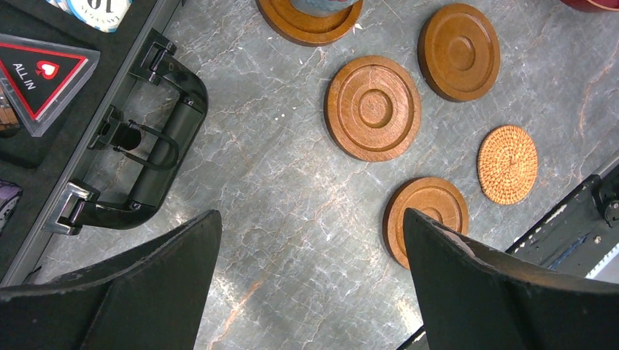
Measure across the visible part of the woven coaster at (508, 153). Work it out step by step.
True size ~ 9.9 cm
Edges: (507, 125), (507, 204)
Size in pixels = 204 - 125 = 79 px
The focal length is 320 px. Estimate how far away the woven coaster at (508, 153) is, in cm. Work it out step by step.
Distance from the camera = focal length * true size / size in pixels = 320 * 9.9 / 79 = 40.1 cm
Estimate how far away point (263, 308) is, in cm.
30.9
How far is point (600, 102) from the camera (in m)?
0.452
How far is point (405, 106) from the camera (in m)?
0.340
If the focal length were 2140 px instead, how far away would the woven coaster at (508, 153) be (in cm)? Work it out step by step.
Distance from the camera = focal length * true size / size in pixels = 2140 * 9.9 / 79 = 268.2 cm
